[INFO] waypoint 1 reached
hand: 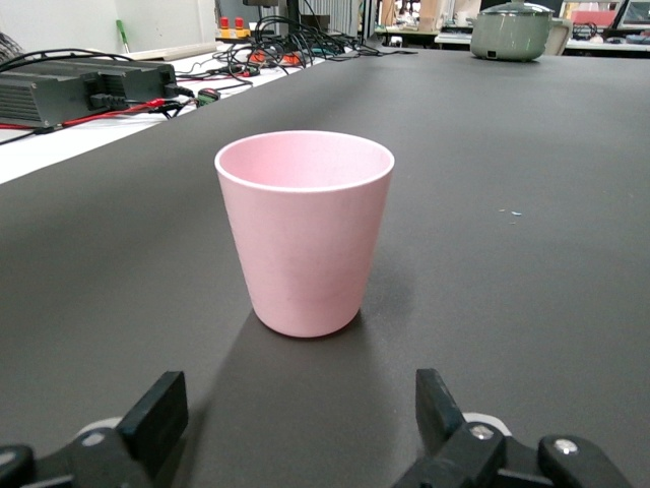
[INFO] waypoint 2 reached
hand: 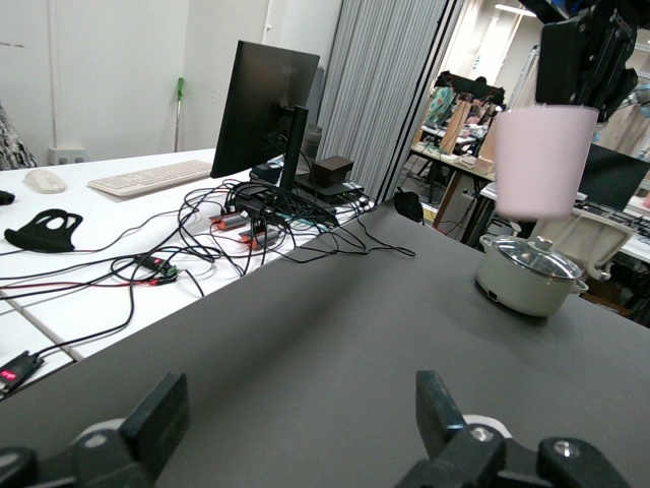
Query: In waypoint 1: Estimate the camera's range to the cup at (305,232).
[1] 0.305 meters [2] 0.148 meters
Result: [2]
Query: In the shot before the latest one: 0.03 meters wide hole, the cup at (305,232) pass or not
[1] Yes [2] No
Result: [2]
